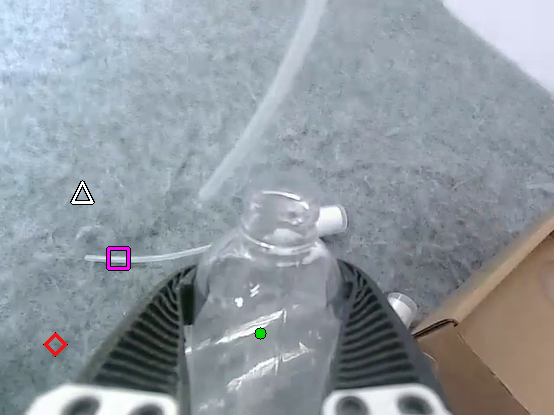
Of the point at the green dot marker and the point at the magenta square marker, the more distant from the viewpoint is the point at the magenta square marker.
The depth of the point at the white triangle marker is 9 in.
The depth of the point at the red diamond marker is 7 in.
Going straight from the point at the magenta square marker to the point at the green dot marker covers 5 in.
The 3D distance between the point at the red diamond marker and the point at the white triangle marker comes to 3 in.
